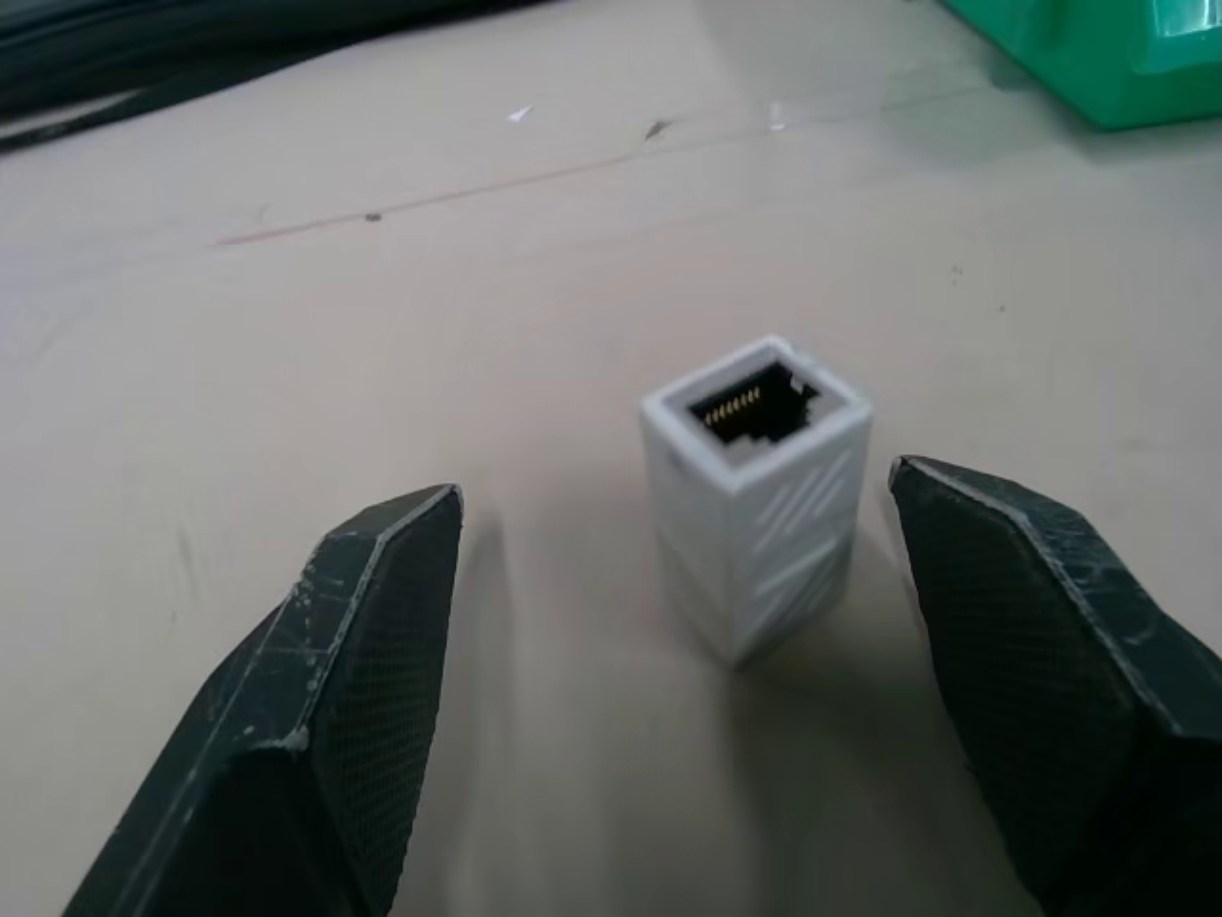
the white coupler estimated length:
36 mm
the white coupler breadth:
24 mm
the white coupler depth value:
77 mm
